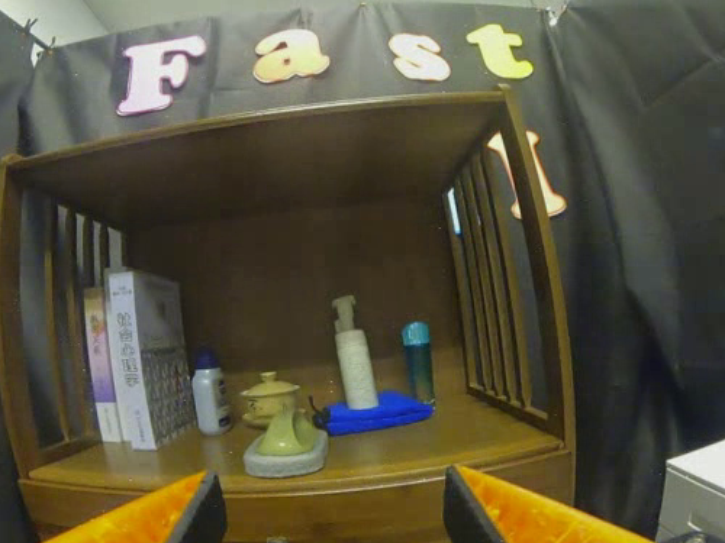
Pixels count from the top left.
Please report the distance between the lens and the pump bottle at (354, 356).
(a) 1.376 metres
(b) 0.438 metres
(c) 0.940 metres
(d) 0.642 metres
d

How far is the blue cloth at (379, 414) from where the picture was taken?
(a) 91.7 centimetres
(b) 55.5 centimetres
b

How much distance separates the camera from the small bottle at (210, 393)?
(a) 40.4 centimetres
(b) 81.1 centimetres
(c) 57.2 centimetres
c

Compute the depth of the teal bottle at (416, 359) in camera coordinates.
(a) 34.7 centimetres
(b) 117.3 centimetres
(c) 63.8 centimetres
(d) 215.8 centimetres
c

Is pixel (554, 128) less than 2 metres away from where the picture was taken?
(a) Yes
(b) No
a

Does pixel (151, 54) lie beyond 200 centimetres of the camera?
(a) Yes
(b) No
b

